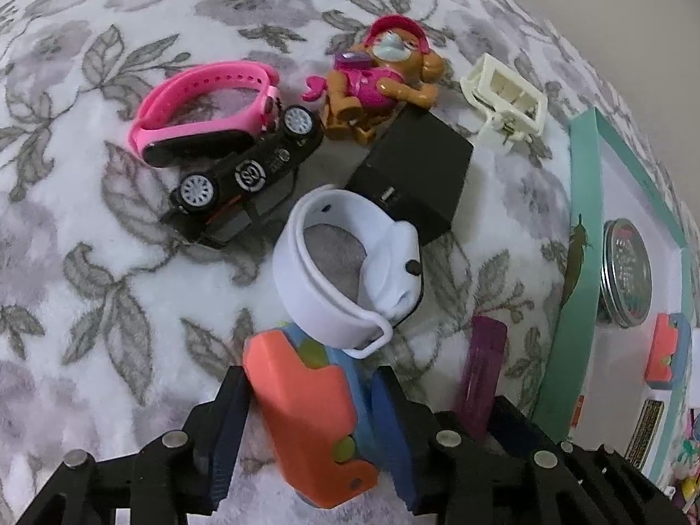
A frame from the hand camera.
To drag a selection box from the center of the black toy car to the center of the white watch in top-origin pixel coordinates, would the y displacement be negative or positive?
positive
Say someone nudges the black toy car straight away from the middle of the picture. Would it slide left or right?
left
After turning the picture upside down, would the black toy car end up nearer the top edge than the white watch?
no
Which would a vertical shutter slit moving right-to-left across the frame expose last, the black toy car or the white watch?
the black toy car
